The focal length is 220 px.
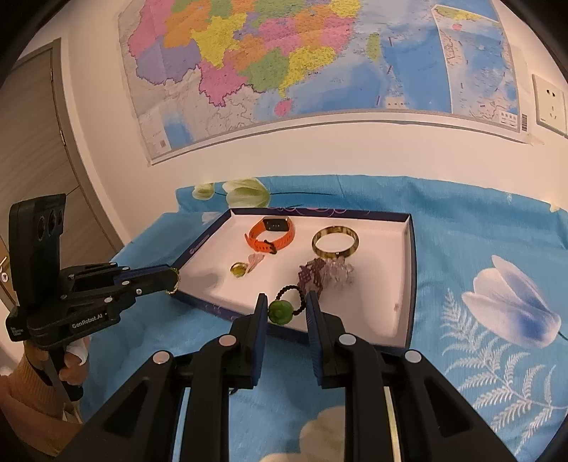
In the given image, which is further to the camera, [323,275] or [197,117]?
[197,117]

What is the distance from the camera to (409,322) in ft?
0.484

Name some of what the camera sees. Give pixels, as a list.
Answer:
- wooden door [32, 170]

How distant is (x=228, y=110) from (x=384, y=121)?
0.293 meters

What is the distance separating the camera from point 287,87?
0.961 ft

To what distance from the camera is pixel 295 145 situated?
1.188ft

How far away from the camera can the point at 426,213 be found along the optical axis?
29.1cm

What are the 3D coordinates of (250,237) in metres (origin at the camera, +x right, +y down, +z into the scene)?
(-0.050, -0.011, 0.310)

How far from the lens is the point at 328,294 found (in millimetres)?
223

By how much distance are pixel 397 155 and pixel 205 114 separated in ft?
1.288

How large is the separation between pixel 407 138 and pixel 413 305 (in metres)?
0.255

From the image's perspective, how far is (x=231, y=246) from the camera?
0.333 metres

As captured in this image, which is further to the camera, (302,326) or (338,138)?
(338,138)

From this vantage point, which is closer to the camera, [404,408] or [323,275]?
[404,408]

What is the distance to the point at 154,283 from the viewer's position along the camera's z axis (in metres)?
0.160

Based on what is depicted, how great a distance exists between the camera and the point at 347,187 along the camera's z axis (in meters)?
0.343

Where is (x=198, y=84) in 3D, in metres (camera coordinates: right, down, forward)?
(-0.184, -0.343, 0.343)

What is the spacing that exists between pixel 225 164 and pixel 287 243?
0.276m
